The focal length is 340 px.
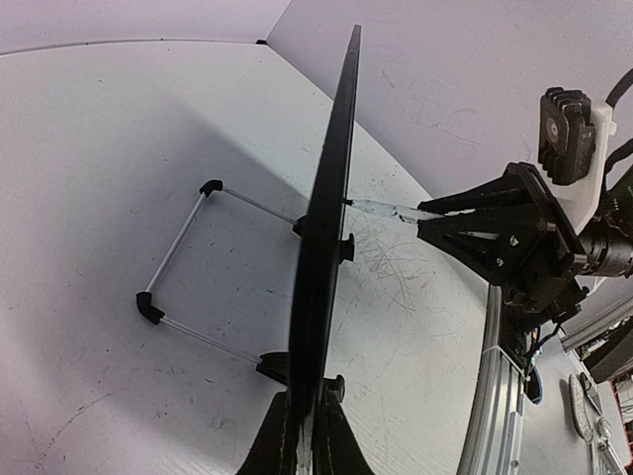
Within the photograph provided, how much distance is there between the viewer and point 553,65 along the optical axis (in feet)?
1.539

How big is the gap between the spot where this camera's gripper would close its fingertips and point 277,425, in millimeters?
24

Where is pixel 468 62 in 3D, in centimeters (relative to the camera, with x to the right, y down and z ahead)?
(31.3, -32.9, 55.2)

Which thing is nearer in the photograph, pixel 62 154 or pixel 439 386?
pixel 62 154

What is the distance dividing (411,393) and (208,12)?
67.9 centimetres

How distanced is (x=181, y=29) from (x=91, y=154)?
384 mm

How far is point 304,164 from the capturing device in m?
0.451

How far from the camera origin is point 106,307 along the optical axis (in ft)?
0.662

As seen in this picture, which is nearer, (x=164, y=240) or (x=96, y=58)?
(x=164, y=240)

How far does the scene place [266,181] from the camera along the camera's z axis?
1.256ft

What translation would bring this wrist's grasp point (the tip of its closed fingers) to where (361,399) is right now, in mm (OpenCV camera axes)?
(47, 98, 178)

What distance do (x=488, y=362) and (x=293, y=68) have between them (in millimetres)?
667

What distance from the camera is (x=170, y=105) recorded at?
14.65 inches

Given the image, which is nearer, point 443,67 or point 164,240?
point 164,240

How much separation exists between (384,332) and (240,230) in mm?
183

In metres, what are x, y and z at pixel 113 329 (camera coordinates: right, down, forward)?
(-0.132, 0.066, 0.196)

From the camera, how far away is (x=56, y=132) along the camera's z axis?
0.831 feet

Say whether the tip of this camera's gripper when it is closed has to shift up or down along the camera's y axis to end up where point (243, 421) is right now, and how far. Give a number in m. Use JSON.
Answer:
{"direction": "down", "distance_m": 0.081}

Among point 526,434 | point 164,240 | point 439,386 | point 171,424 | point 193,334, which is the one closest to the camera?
point 171,424

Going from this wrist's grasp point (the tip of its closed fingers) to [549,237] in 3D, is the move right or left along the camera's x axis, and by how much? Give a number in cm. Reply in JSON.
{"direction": "right", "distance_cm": 15.1}

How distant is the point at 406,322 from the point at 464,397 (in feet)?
0.414

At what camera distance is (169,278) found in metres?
0.244

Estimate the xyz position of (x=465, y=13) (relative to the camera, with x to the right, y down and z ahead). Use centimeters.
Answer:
(30.6, -42.4, 51.2)

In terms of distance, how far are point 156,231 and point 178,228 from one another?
2.1 cm

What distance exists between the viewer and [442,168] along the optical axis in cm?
65.8

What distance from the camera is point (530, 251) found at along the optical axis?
0.604 ft

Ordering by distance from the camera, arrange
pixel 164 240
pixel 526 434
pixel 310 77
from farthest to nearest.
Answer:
1. pixel 310 77
2. pixel 526 434
3. pixel 164 240
